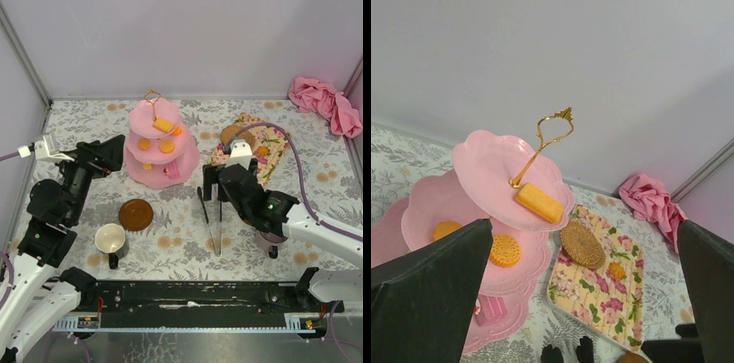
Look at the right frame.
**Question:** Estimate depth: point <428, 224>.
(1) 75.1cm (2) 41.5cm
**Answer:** 2

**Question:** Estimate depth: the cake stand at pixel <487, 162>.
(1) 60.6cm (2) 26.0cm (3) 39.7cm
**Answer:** 3

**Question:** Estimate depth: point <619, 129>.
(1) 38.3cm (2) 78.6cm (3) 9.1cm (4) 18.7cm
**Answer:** 2

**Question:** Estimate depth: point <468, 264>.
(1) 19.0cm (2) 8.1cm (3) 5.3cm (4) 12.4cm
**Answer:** 4

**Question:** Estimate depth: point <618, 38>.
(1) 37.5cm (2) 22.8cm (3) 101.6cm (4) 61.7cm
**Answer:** 4

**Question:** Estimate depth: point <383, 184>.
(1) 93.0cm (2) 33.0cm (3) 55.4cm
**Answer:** 3

